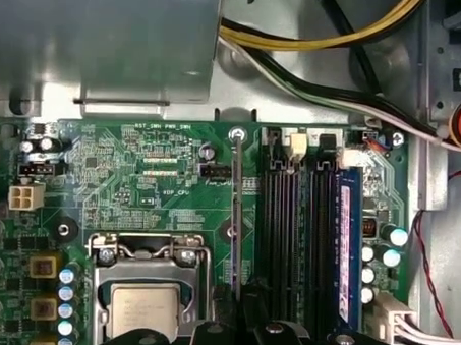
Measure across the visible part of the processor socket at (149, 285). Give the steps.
Physical span ≈ 5.1 cm
Edges: (93, 289), (211, 282)
Apparent span = sqrt((211 - 93)^2 + (289 - 282)^2) = 118 px
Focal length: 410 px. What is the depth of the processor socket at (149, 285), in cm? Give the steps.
Depth = focal length * physical span / apparent span = 410 * 5.1 / 118 = 17.7 cm
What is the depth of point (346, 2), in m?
0.197
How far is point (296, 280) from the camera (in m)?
0.178
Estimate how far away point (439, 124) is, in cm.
17.8
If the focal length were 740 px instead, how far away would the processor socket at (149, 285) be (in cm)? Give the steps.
Depth = focal length * physical span / apparent span = 740 * 5.1 / 118 = 32.0 cm
